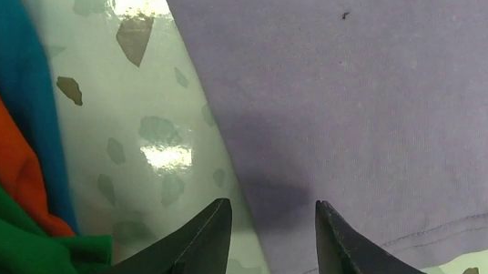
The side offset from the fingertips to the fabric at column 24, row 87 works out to 89 millimeters left.
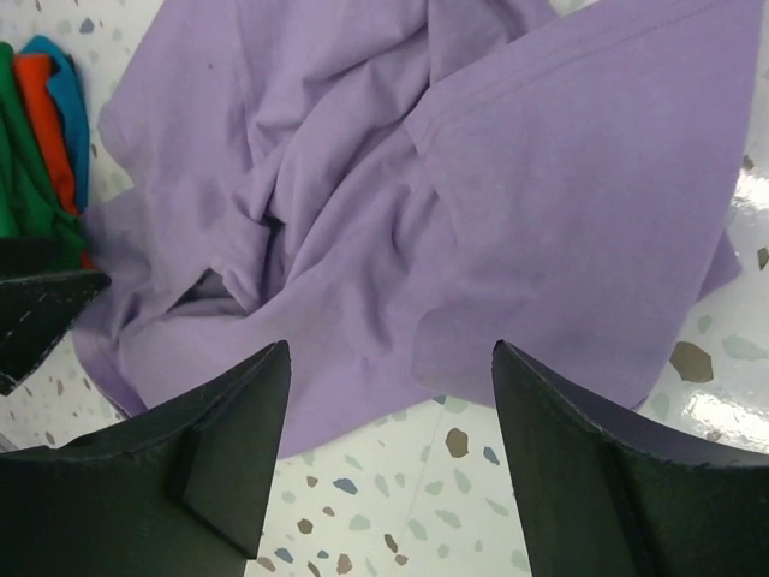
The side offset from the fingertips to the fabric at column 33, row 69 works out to 277 millimeters left.
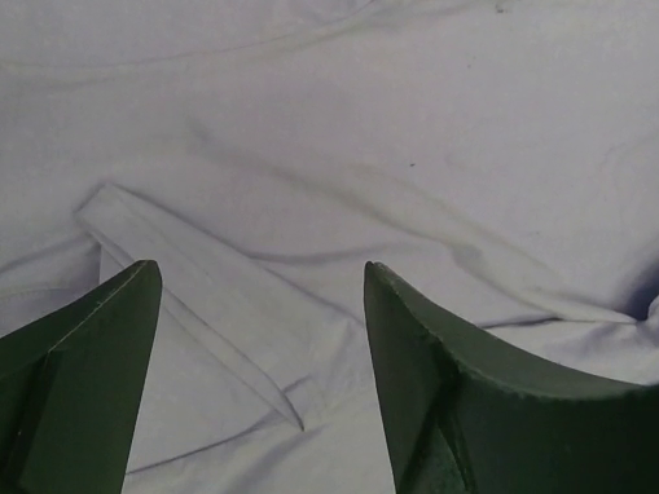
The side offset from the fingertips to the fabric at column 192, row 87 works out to 44 millimeters left.
